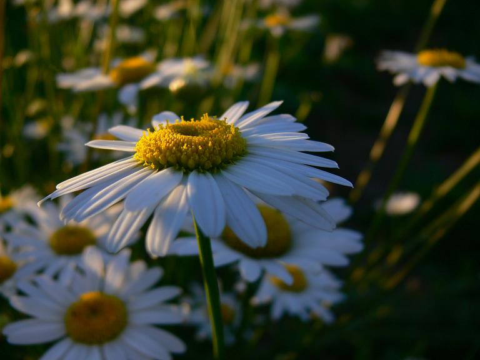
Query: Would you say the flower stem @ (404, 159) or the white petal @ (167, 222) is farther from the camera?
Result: flower stem
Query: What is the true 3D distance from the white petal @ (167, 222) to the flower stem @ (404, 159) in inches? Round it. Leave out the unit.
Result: 3
